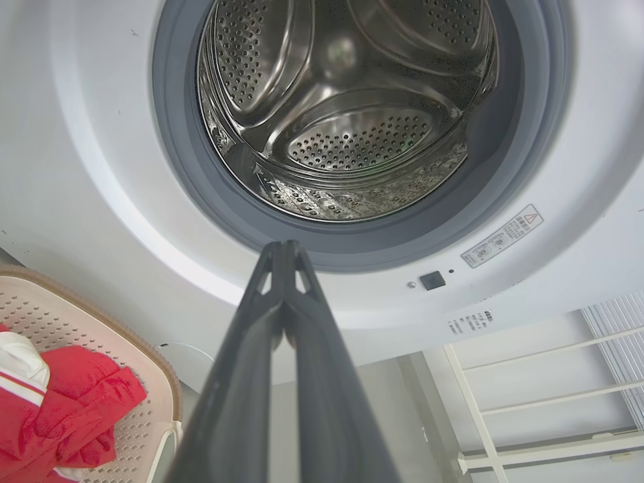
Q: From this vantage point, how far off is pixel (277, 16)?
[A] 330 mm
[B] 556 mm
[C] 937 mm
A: B
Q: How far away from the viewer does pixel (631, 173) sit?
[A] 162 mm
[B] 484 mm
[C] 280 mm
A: C
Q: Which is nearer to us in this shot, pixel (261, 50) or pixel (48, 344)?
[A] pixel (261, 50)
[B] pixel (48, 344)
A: B
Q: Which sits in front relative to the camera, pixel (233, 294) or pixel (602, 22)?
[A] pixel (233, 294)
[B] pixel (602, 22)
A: B
